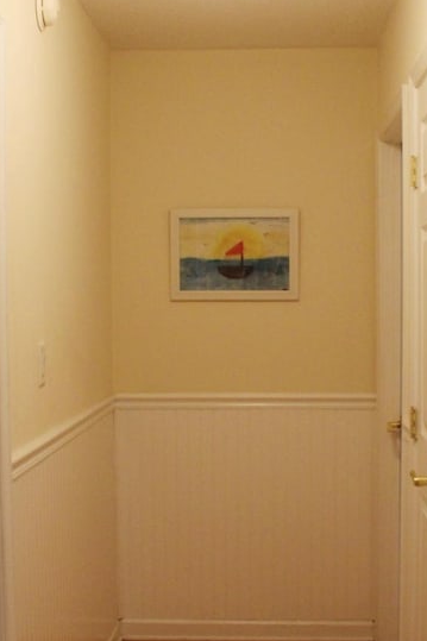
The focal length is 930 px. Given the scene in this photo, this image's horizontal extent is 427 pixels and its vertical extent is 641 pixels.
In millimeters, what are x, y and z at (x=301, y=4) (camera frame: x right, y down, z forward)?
(319, -1139, 3454)

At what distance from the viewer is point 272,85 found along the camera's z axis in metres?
4.01

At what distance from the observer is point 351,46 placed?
397cm

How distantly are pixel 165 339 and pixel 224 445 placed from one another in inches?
20.7

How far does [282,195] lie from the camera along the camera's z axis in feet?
13.1

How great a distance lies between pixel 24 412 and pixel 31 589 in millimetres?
508

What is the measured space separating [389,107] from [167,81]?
100 cm

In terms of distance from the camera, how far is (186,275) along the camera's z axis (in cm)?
402

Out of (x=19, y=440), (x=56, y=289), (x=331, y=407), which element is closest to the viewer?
(x=19, y=440)

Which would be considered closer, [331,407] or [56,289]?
[56,289]

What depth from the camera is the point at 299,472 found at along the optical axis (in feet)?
13.1

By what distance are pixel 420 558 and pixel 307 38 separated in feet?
7.10

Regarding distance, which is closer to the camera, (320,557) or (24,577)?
(24,577)

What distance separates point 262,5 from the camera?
3466mm

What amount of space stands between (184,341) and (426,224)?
153cm

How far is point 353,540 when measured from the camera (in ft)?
13.0

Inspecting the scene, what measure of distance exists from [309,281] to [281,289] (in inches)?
5.0

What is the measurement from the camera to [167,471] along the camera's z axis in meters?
4.03

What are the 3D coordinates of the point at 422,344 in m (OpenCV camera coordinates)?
(0.63, 0.07, 2.80)

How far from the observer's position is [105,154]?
389cm

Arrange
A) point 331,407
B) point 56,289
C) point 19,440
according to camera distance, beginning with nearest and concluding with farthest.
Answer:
1. point 19,440
2. point 56,289
3. point 331,407

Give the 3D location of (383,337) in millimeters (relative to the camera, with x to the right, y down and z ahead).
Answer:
(710, 71, 3868)

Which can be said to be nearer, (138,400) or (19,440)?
(19,440)
